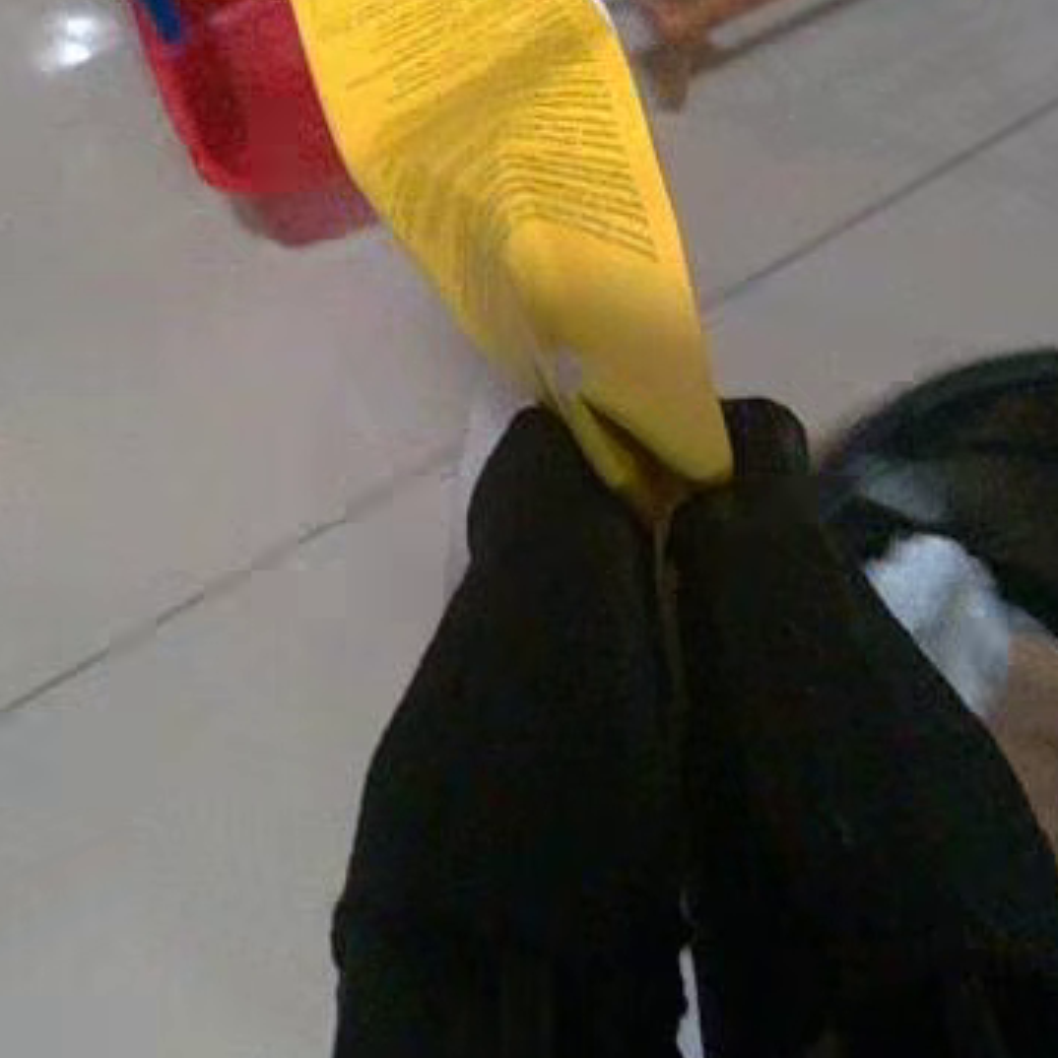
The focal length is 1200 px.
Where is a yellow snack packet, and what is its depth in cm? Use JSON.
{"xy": [471, 78], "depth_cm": 12.7}
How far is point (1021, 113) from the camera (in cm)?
77.8
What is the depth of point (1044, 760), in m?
0.564
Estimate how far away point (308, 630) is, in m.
0.680
